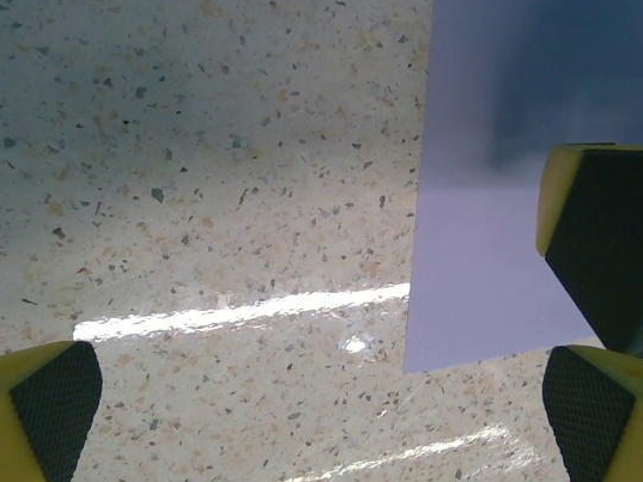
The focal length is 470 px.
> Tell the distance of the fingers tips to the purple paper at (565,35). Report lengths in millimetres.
156
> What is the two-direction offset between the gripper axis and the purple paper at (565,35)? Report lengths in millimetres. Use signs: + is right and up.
(92, 48)
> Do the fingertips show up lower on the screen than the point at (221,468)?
no
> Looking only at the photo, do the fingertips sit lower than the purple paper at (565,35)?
yes
